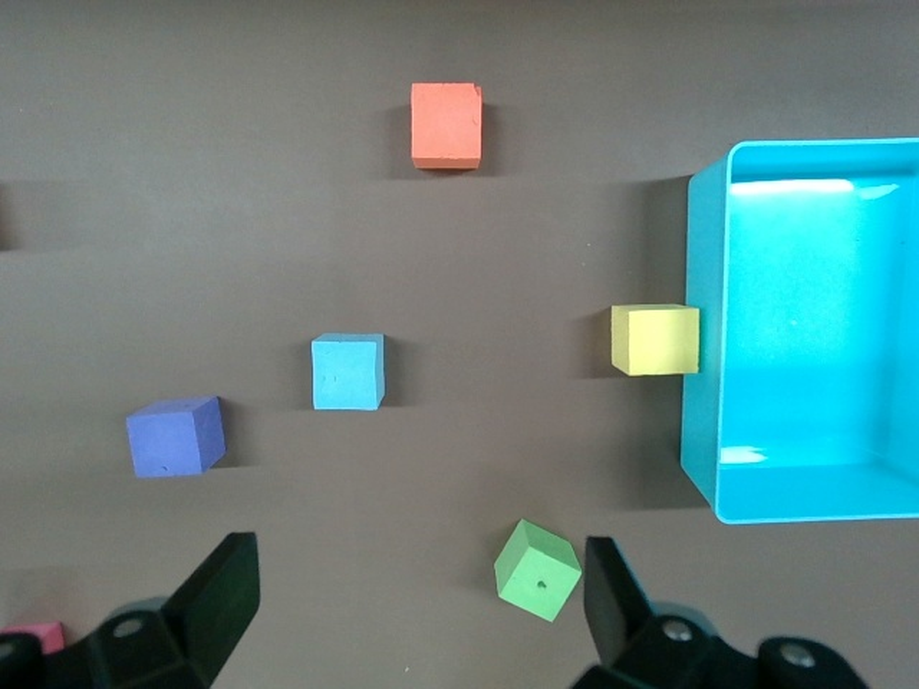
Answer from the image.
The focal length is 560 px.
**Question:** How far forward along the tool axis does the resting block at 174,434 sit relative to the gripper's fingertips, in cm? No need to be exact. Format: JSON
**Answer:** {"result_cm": 34}

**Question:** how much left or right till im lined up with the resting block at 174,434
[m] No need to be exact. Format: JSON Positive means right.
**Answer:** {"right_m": -0.25}

